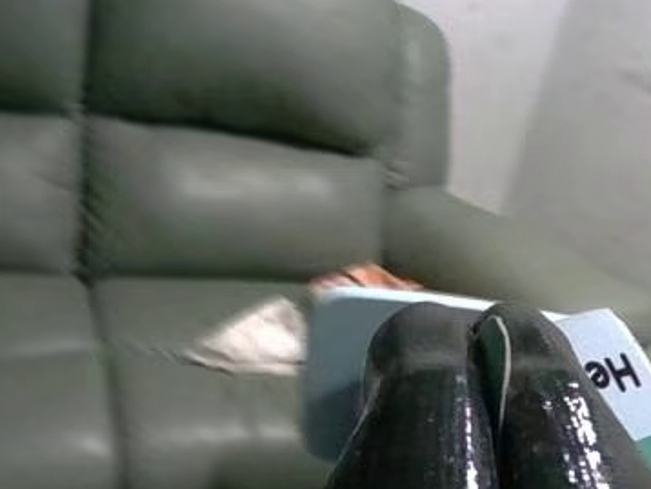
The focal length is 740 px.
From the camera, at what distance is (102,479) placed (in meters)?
0.773

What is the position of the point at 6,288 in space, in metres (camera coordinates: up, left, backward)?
(-0.059, 0.415, -1.016)

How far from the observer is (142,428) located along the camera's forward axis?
2.654 ft

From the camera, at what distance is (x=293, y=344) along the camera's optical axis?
3.319ft

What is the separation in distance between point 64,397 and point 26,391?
41mm

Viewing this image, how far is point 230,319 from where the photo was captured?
3.418 feet

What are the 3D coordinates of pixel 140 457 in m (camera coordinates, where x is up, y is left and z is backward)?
(-0.224, 0.192, -0.790)

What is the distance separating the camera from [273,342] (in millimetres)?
1002

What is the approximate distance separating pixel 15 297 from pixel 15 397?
210 mm

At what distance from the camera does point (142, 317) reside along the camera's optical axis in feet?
3.332

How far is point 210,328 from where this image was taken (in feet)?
3.313

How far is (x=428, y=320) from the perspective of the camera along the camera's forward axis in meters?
0.092

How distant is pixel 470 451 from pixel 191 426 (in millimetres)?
796

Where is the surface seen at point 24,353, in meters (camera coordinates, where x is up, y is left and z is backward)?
(-0.128, 0.347, -0.895)

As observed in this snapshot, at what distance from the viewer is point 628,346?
11.2 centimetres
